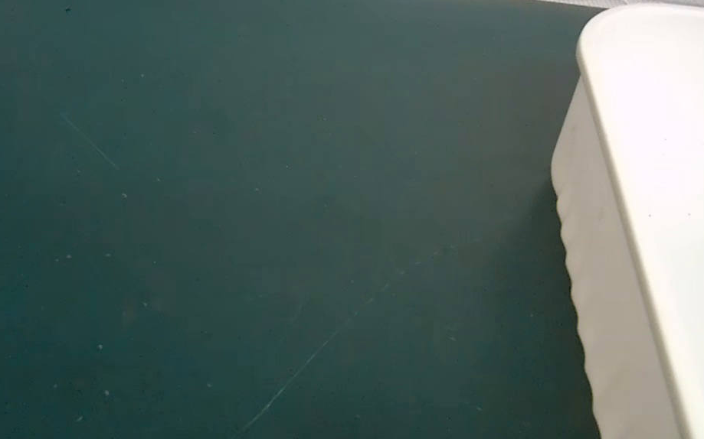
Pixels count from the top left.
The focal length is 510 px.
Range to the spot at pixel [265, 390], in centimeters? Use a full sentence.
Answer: Looking through the camera, the spot at pixel [265, 390] is about 17.6 centimetres away.
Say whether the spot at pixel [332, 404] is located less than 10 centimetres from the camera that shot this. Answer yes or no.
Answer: no
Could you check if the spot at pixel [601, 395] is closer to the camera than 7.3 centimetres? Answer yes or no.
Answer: no
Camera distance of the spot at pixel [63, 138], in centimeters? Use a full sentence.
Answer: The spot at pixel [63, 138] has a depth from the camera of 25.8 centimetres.
